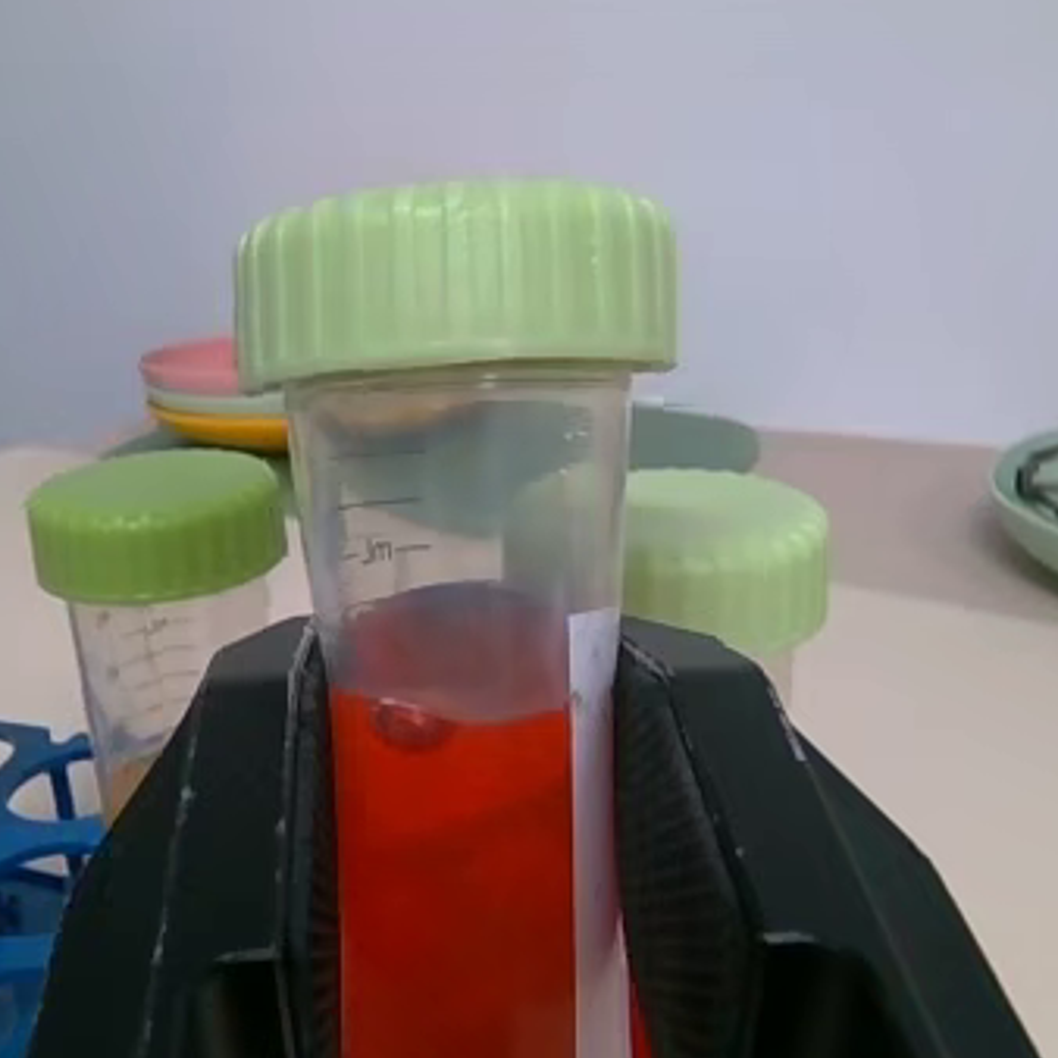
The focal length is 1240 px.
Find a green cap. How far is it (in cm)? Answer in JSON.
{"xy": [436, 273], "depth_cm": 7.4}
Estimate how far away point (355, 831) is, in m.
0.091
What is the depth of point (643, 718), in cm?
8.6
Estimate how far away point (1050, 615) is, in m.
0.389
